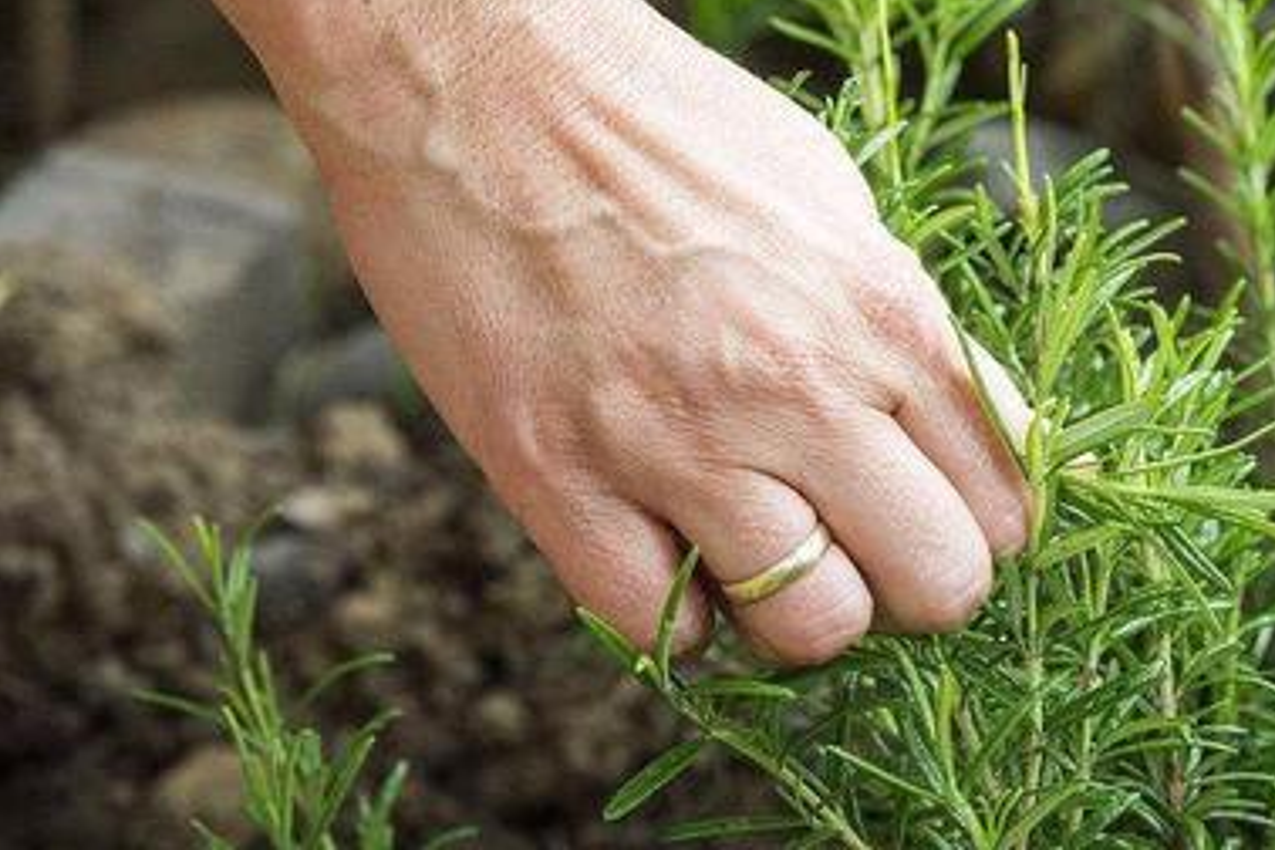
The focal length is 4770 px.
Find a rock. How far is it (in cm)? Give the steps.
Pixel: (170, 234)
Endpoints: (5, 187), (318, 274)
Span in pixels = sqrt((318 - 5)^2 + (274 - 187)^2) = 325 px
True span: about 12.1 cm
Distance from the camera = focal length * true span / span in pixels = 4770 * 12.1 / 325 = 177.6 cm
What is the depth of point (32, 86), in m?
2.042
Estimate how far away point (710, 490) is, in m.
0.882
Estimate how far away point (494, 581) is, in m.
1.517
